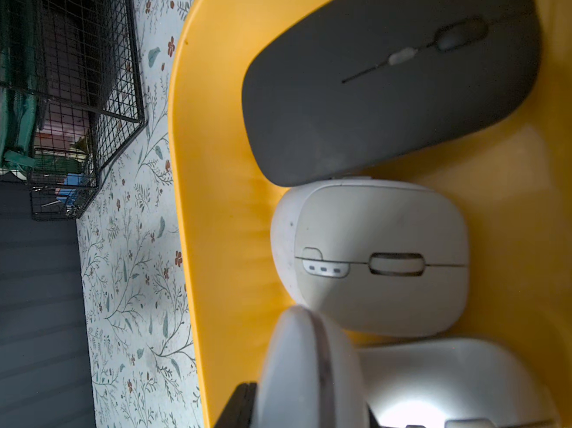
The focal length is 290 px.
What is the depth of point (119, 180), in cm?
42.3
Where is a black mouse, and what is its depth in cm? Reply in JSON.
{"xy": [409, 62], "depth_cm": 9.7}
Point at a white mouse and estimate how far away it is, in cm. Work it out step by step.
Pixel: (368, 240)
Edges: (361, 331), (378, 180)
Apparent size = √((378 − 361)² + (331 − 180)²) = 152 px
Physical size ≈ 5.8 cm
Depth = focal length × physical size / apparent size = 290 × 5.8 / 152 = 11.1 cm
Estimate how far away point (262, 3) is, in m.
0.14
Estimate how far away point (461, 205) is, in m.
0.12
